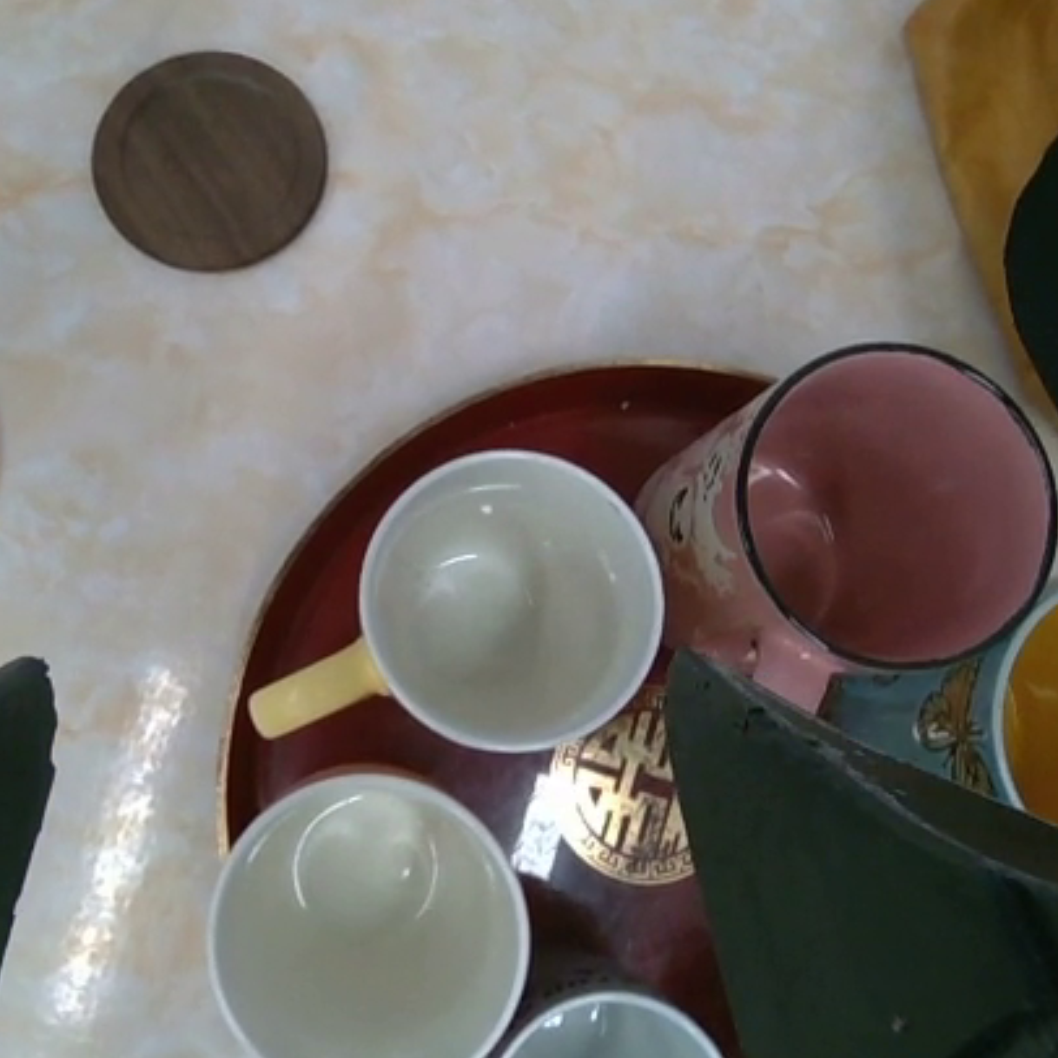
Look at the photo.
is a 200 millimetres opening between the fingers too small for the round wooden coaster at pixel (212, 160)?
[a] Yes [b] No
=> [b] No
In this photo, which way must the red tray at pixel (587, 819) travel vertically to reach the round wooden coaster at pixel (212, 160): up or down?
[a] up [b] down
=> [a] up
With the tall pink cup at pixel (866, 519) as the fixed target, is the round wooden coaster at pixel (212, 160) moved down or up in the image?
[a] up [b] down
=> [b] down
If the round wooden coaster at pixel (212, 160) were picked up and set down at the red tray at pixel (587, 819), which way would it have moved across the image: left or right?
[a] left [b] right
=> [b] right
With the tall pink cup at pixel (866, 519) as the goal, is the required motion of the yellow-handled cup at pixel (512, 603) to the left or to the right in the image?
[a] left [b] right
=> [b] right
